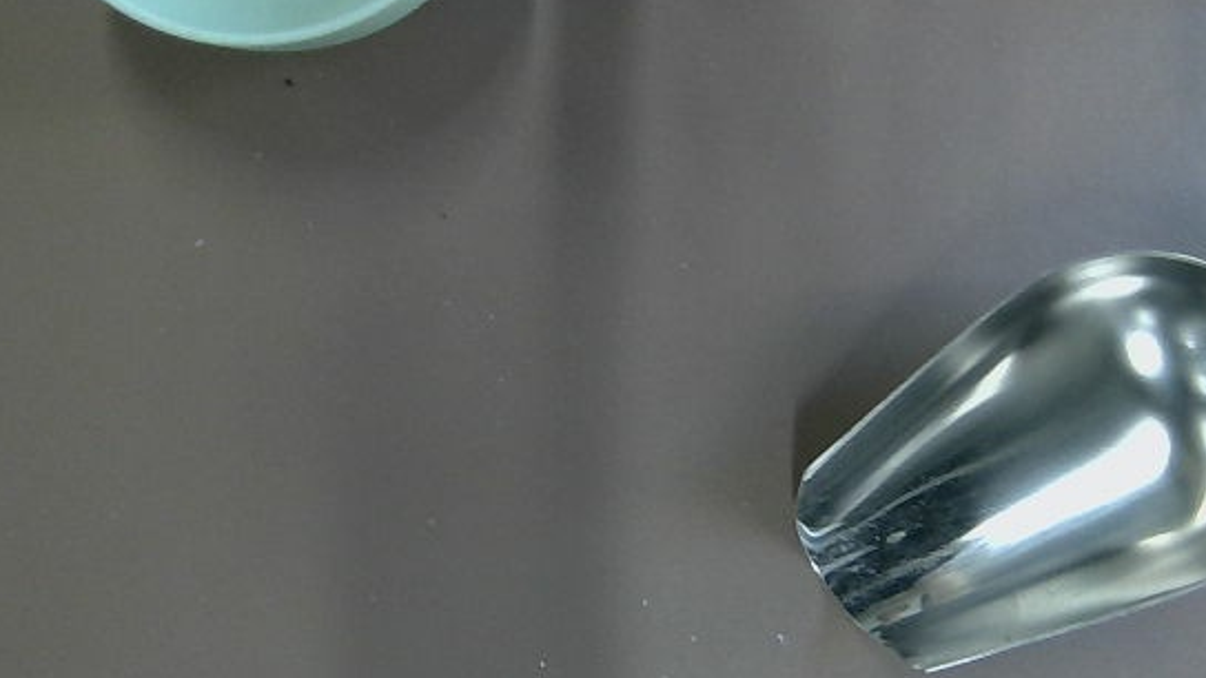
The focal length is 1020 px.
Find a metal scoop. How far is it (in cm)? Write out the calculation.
Pixel: (1107, 444)
Endpoints: (1060, 270), (1175, 593)
Span in the image = √((1175 − 1060)² + (593 − 270)²) = 343 px
Actual span ≈ 9.8 cm
Distance = focal length × actual span ÷ span in the image = 1020 × 9.8 ÷ 343 = 29.1 cm
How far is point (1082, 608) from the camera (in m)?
0.296
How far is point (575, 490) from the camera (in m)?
0.322
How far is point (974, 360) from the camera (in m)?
0.292
